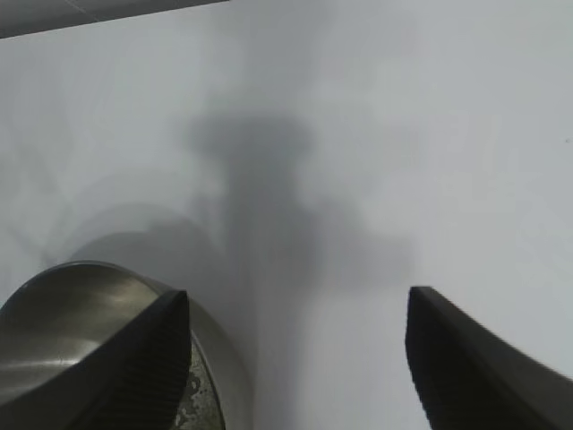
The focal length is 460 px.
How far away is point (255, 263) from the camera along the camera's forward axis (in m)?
0.346

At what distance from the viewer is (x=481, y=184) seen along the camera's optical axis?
30.5 cm

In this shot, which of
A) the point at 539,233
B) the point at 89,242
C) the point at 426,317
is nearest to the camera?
the point at 426,317

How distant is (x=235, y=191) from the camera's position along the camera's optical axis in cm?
36.2

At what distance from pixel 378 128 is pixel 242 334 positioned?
181mm

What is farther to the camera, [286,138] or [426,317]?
[286,138]

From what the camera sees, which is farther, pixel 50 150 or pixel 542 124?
pixel 50 150

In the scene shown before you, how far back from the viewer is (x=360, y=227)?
327 millimetres

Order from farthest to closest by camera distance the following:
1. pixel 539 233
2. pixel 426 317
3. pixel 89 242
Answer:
pixel 89 242 → pixel 539 233 → pixel 426 317

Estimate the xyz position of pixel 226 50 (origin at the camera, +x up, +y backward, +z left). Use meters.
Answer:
(0.131, -0.390, 0.054)

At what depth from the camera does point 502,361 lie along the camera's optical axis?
3.24 inches

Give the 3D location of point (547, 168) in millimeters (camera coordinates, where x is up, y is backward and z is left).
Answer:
(23, -297, -165)

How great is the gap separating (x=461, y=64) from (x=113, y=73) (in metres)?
0.298

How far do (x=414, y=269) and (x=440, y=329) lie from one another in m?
0.220

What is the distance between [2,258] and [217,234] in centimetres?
21.3

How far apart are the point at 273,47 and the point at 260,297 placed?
0.202 m

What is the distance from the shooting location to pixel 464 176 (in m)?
0.310

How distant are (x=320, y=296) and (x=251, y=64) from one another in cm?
19.6

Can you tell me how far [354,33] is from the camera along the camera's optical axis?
0.360 meters

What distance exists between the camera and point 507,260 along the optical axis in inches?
11.59

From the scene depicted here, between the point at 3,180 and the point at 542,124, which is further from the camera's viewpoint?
the point at 3,180

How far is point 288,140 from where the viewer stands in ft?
1.171

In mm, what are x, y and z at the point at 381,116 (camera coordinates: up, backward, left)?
(65, -338, -68)
